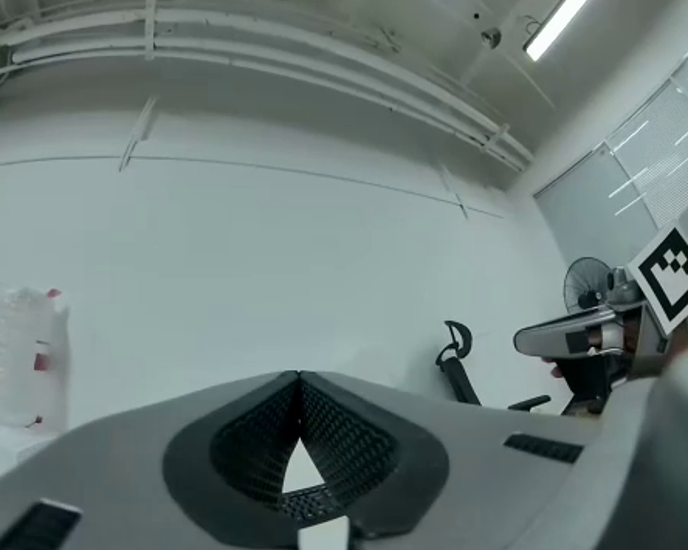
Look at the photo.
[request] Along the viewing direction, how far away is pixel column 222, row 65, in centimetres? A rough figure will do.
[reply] About 154 cm from the camera.
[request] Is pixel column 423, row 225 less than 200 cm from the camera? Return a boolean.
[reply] true
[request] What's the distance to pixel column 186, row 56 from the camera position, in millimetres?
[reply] Pixel column 186, row 56 sits about 882 mm away.
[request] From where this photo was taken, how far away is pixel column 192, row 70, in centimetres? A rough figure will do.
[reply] Roughly 135 cm from the viewpoint.
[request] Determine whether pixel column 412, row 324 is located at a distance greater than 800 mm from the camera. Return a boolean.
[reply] true
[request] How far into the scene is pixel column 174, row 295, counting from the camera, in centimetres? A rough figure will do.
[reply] Depth: 79 cm.
